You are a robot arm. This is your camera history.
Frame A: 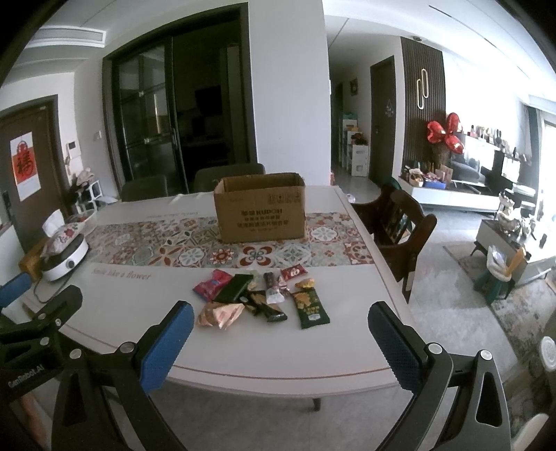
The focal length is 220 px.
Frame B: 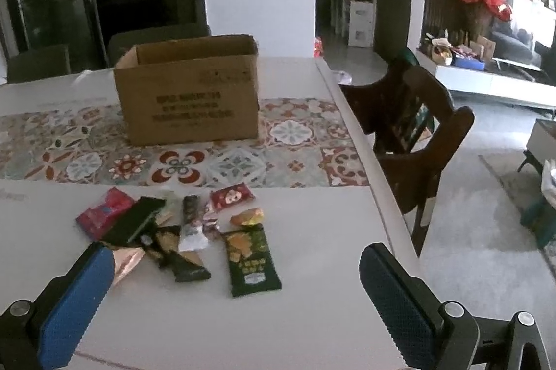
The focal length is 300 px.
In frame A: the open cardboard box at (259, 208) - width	0.22 m
